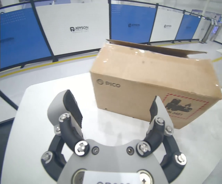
i need the depth for the red dashed-border warning label at x=184, y=107
(Unit: metres) Reply in plain English. Looks like 0.20 m.
Give the depth of the spot at pixel x=147, y=6 relative to the camera. (Unit: metres) Reply in plain English. Depth: 1.98 m.
depth from camera for the spot at pixel x=92, y=16
(Unit: metres) Reply in plain English. That's 1.74 m.
Guess how far the spot at pixel x=62, y=8 is from the lens. (Unit: metres) Reply in plain English. 1.45 m or so.
Tell me how far into the scene the spot at pixel x=187, y=130 sits, measured from the camera. (Unit: metres) Reply in plain English. The depth is 0.26 m.
